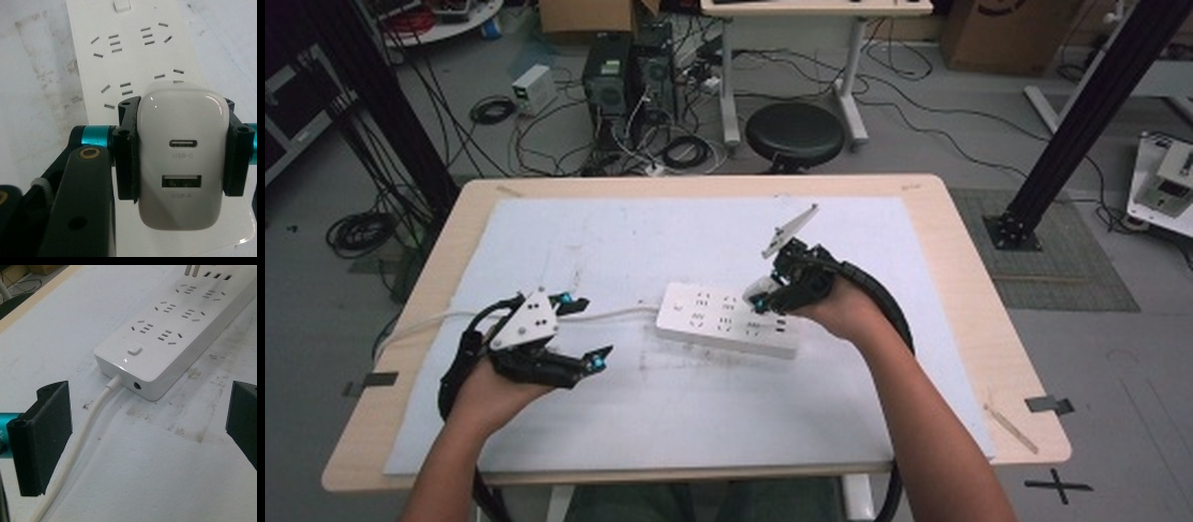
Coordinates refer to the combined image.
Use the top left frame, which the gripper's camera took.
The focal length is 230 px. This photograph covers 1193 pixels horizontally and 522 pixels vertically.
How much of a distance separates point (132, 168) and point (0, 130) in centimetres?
15.0

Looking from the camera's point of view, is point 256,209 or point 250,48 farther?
point 250,48

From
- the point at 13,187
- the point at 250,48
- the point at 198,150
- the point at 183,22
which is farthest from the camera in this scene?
the point at 250,48

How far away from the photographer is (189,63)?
0.162 m

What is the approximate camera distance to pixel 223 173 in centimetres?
9.0

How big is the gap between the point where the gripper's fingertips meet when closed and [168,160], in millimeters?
23

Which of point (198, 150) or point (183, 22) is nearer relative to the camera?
point (198, 150)

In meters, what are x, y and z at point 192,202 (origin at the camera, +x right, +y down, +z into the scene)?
(0.026, 0.030, 0.092)

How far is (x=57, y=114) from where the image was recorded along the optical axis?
0.639 ft

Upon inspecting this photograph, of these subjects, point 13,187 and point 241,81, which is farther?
point 241,81

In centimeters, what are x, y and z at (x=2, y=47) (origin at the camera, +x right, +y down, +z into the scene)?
(-11.1, -7.2, 21.9)

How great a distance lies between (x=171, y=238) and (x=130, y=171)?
7.1cm

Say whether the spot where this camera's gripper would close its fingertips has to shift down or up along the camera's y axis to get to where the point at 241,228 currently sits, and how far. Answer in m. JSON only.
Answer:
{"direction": "down", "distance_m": 0.051}

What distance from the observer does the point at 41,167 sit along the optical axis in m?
0.184

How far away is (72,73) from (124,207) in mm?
123

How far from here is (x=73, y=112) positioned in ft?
0.633

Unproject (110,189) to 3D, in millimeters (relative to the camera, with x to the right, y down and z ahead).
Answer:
(-5, 17, 64)

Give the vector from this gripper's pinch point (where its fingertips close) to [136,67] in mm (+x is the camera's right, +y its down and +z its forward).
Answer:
(-16, -52, 55)

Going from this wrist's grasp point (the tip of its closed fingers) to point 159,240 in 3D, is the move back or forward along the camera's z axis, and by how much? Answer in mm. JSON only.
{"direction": "forward", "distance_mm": 24}

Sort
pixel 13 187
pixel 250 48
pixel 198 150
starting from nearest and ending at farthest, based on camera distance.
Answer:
pixel 13 187
pixel 198 150
pixel 250 48

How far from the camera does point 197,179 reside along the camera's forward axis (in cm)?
8.9

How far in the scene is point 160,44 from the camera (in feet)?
0.551

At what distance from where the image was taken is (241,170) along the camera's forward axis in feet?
0.278

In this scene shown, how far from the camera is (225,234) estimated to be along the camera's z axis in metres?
0.130

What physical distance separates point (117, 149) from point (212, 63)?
0.481ft

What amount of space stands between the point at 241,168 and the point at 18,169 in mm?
162

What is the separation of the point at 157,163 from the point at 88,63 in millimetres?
108
